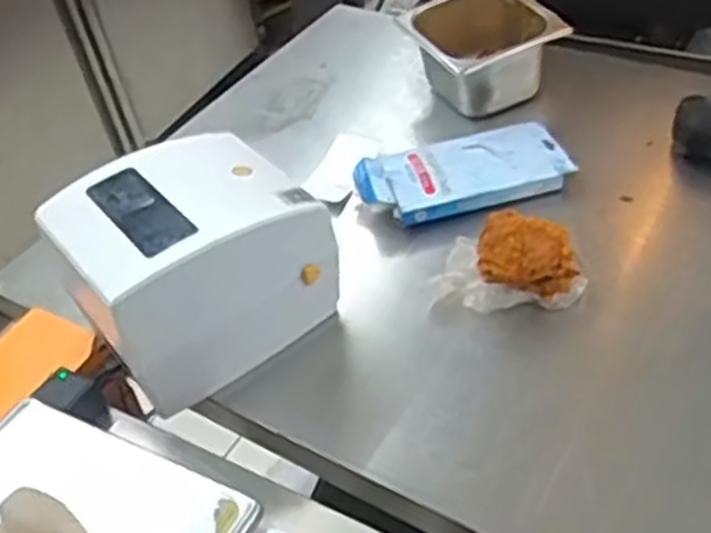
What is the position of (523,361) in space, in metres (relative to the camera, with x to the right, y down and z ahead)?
(0.155, 0.088, 0.808)

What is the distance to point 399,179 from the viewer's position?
3.184ft

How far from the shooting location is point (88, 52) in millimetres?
2241

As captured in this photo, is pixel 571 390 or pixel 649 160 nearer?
pixel 571 390

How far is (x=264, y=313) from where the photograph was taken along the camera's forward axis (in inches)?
32.67

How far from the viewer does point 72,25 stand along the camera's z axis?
218.2 centimetres

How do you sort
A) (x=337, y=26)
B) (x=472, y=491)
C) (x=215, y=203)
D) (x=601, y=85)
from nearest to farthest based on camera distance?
(x=472, y=491), (x=215, y=203), (x=601, y=85), (x=337, y=26)

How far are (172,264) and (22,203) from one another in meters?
1.502

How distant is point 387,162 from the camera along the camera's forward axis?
1.004 m

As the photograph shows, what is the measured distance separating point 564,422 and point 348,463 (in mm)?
189

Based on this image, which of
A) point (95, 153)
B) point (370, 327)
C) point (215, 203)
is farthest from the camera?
point (95, 153)

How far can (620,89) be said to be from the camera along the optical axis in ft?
3.593

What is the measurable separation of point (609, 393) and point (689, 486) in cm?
10.9

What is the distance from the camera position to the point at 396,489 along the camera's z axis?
726 millimetres

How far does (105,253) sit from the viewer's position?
0.740 metres

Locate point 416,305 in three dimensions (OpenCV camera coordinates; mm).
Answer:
(61, 39, 876)

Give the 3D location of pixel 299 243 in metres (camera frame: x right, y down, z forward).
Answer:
(-0.051, -0.021, 0.793)

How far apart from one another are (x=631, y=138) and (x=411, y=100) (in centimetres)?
29.3

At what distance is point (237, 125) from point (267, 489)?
1.925 feet

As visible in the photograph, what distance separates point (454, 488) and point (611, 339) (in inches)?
8.86

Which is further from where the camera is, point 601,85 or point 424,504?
point 601,85

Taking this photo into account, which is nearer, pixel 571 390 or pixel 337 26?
pixel 571 390

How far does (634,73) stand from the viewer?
1124mm
